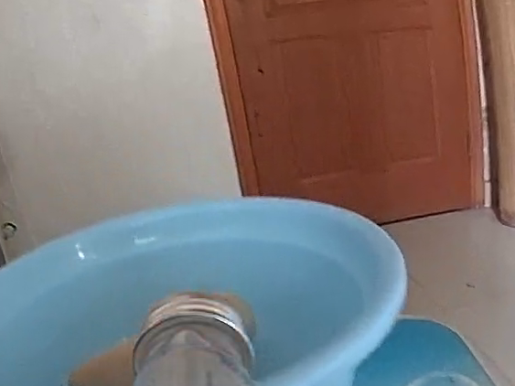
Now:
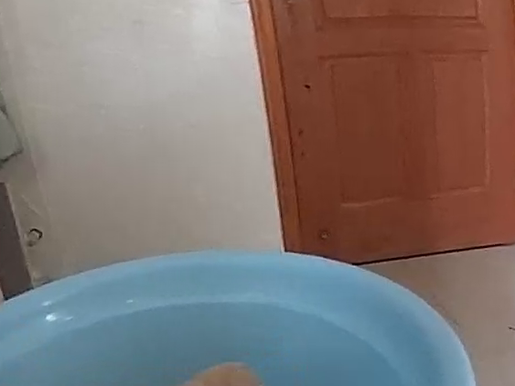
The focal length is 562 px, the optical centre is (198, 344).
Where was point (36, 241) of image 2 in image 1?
[10, 235]
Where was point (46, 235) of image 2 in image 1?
[19, 228]
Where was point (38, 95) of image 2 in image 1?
[5, 94]
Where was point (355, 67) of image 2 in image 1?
[305, 49]
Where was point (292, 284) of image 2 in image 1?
[263, 221]
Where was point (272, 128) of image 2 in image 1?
[229, 112]
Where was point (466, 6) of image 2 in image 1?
out of view
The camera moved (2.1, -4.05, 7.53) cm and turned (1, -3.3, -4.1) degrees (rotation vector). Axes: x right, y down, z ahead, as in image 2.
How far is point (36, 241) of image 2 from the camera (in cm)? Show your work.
Same point in image 1: (10, 235)
Lens distortion: too large to triangulate
Depth ≈ 157.1 cm
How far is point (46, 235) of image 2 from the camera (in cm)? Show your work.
Same point in image 1: (19, 228)
Lens distortion: too large to triangulate
Depth ≈ 163.6 cm
